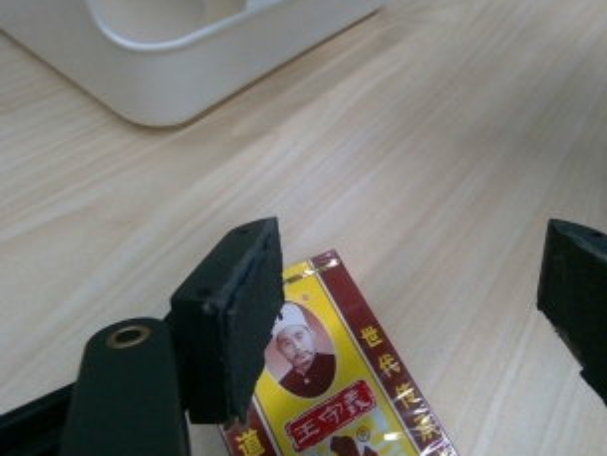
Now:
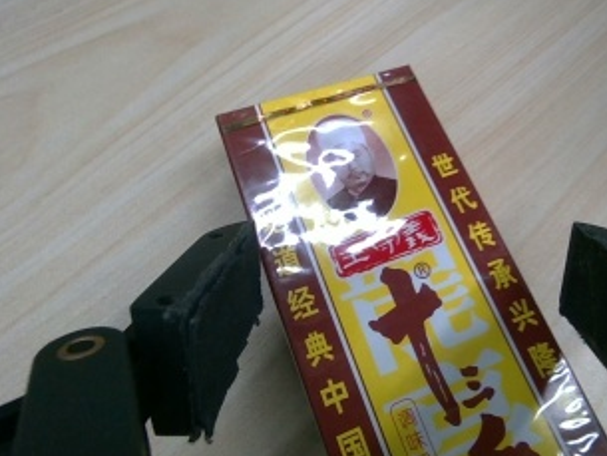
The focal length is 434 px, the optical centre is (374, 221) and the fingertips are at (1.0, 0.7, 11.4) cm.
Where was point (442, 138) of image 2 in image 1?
[368, 312]
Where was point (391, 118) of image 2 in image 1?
[324, 299]
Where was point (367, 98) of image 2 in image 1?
[304, 283]
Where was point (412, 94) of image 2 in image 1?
[340, 276]
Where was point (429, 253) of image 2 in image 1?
[367, 418]
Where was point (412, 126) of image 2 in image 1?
[343, 304]
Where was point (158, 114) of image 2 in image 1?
[105, 300]
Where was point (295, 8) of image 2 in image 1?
[229, 188]
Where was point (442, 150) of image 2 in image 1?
[368, 323]
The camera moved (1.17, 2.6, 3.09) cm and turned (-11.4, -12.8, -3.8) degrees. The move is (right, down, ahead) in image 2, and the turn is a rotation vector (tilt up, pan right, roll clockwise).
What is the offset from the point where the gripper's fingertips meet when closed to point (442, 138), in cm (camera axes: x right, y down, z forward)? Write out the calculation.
In image 1: (368, 312)
Lens distortion: small
Corrected for the turn = (368, 312) rotated by (11.4, 12.8, 3.8) degrees = (462, 228)
Shift in y = 228 - 138 = 90 px
Pixels from centre = 228 - 221 = 7 px
Depth = (focal length * move down - pixels from centre * move ahead) / shift = (434 * 2.6 - 7 * 3.09) / 90 = (1128.4 - 21.63) / 90 = 1106.77 / 90 = 12.3 cm
Right of the camera = (x - centre x) * depth / focal length = (442 - 374) * 12.3 / 434 = 1.9 cm
Down from the camera = (y - centre y) * depth / focal length = (138 - 221) * 12.3 / 434 = -2.4 cm
From the fingertips = (right, down, depth) - fingertips = (1.9, -2.4, 12.3) - (1.0, 0.7, 11.4) = (0.9, -3.1, 0.9) cm
Between the fingers? no
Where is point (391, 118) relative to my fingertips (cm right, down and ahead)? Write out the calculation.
In image 1: (324, 299)
Lens distortion: small
Corrected for the turn = (324, 299) rotated by (11.4, 12.8, 3.8) degrees = (420, 211)
Shift in y = 211 - 118 = 93 px
Pixels from centre = 211 - 221 = -10 px
Depth = (focal length * move down - pixels from centre * move ahead) / shift = (434 * 2.6 - (-10) * 3.09) / 93 = (1128.4 - (-30.9)) / 93 = 1159.3 / 93 = 12.5 cm
Right of the camera = (x - centre x) * depth / focal length = (391 - 374) * 12.5 / 434 = 0.5 cm
Down from the camera = (y - centre y) * depth / focal length = (118 - 221) * 12.5 / 434 = -3.0 cm
From the fingertips = (right, down, depth) - fingertips = (0.5, -3.0, 12.5) - (1.0, 0.7, 11.4) = (-0.5, -3.7, 1.1) cm
Between the fingers? no
